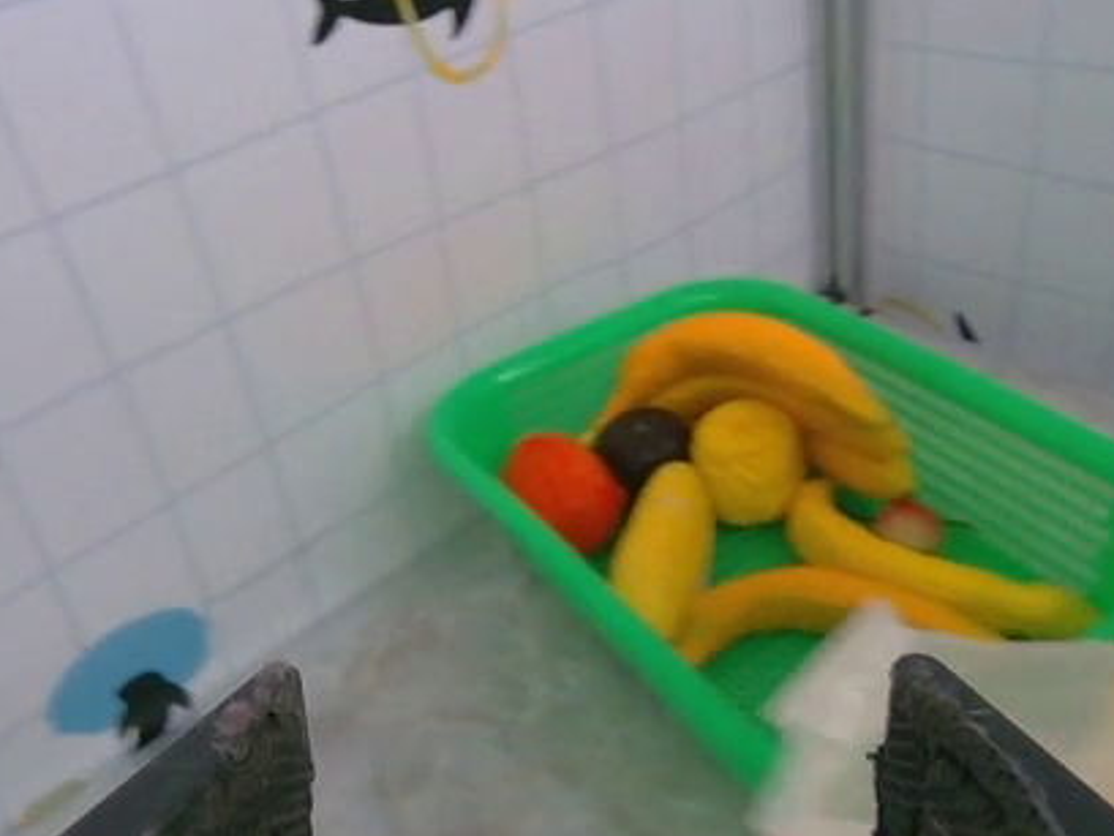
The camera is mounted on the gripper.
Operator: If the goal is to get the lemon nearer the photo's vertical midline, should I tap its right or left side?
Robot: Right
Operator: Which side of the orange-red fruit at (559,475), left or right from the camera's view, is nearer to the lemon for a hand to reach in?
Robot: Right
